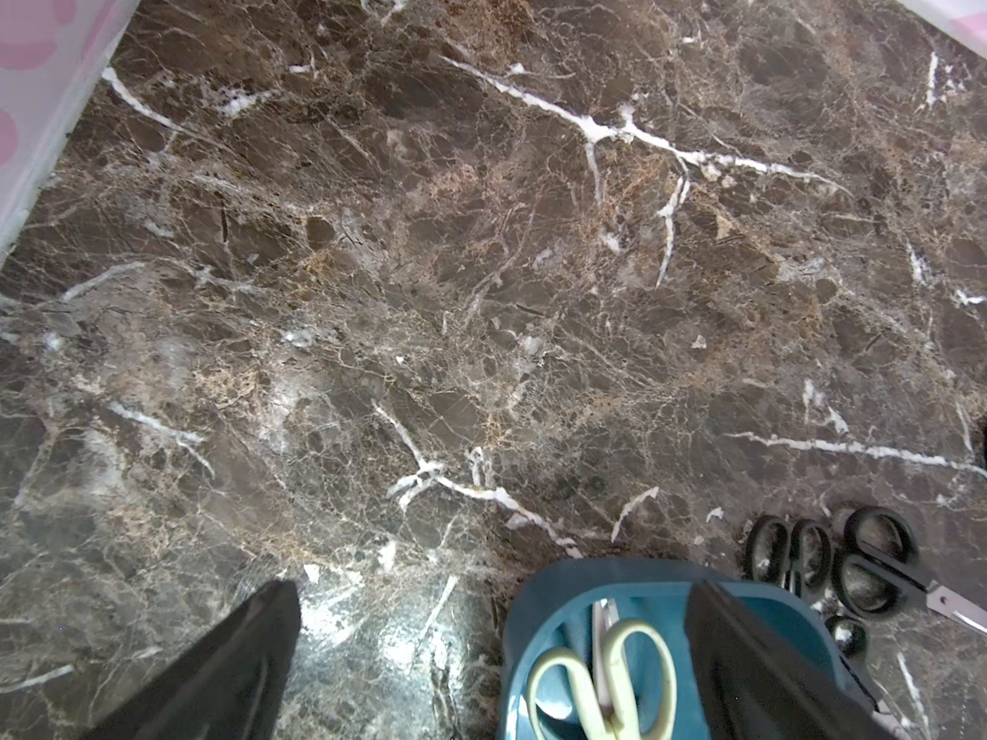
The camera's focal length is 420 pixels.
the black-handled scissors seen at (x=789, y=548) fingertip range (millimeters): 262
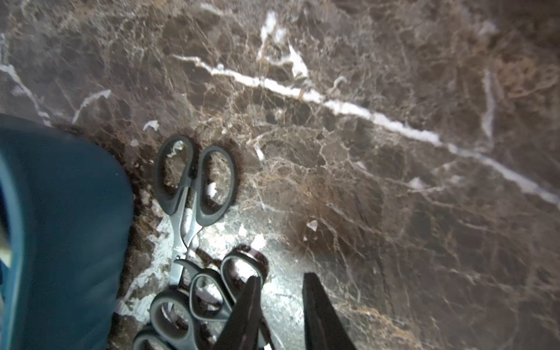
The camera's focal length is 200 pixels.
the black-handled scissors seen at (x=172, y=198) fingertip range (millimeters): 88
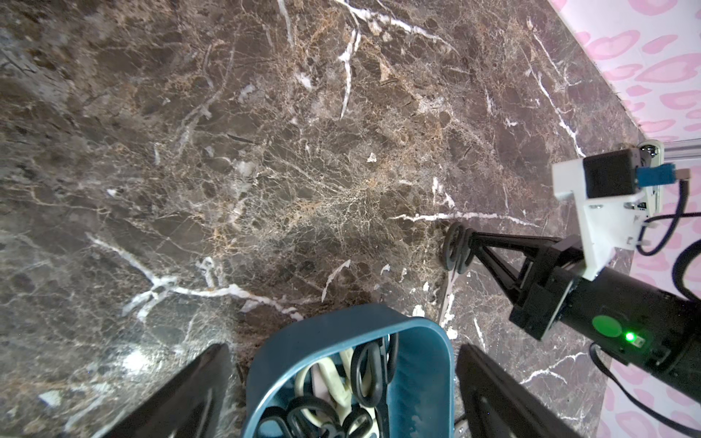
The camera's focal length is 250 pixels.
the black-handled scissors seen at (x=380, y=353) fingertip range (millimeters): 138
